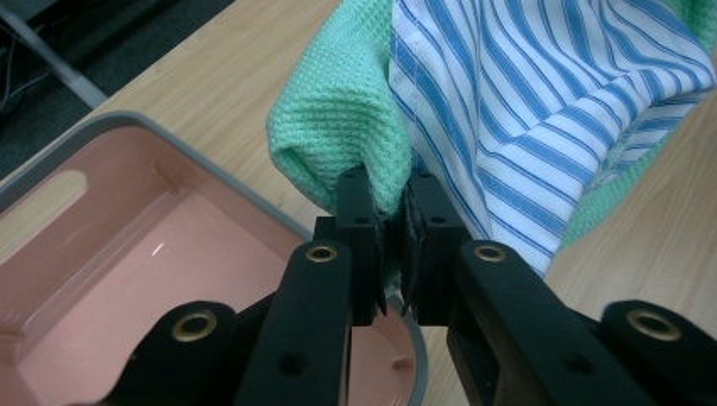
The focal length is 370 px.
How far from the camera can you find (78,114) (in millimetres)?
1396

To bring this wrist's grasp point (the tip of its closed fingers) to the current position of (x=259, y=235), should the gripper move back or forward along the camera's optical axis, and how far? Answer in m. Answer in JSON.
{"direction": "forward", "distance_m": 0.161}

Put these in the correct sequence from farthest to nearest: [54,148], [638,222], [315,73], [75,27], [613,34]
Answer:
[75,27], [638,222], [54,148], [613,34], [315,73]

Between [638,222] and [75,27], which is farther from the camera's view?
[75,27]

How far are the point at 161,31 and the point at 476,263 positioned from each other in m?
1.909

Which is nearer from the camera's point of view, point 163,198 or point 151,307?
point 151,307

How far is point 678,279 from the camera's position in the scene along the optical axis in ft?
0.785

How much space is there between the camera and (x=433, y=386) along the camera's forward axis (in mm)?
228

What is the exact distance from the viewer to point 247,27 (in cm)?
42.1

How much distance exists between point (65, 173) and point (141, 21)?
5.820 feet

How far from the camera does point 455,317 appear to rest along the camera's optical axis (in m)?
0.083

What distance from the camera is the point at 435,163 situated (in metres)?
0.104

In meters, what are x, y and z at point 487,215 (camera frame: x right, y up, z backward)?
(0.036, -0.003, -0.102)

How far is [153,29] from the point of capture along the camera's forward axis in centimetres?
159.8

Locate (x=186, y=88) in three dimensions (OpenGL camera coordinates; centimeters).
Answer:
(-18.1, 12.0, -38.4)

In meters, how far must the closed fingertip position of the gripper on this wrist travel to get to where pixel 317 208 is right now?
0.190

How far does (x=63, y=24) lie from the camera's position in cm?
165.5

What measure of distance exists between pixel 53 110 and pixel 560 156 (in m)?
1.845

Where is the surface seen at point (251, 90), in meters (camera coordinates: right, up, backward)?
(-0.109, 0.114, -0.371)

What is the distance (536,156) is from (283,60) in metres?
0.340

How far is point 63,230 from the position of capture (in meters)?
0.263

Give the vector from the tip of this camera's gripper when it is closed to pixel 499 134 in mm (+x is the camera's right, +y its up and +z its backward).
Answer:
(33, 23, 0)

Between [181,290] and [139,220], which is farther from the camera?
[139,220]

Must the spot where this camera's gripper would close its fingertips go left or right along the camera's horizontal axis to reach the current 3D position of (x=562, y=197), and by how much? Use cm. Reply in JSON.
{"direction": "right", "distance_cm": 4.6}

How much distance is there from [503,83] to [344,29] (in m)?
0.053

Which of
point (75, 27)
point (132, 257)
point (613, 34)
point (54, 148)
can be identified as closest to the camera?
point (613, 34)

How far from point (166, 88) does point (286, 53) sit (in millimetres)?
133
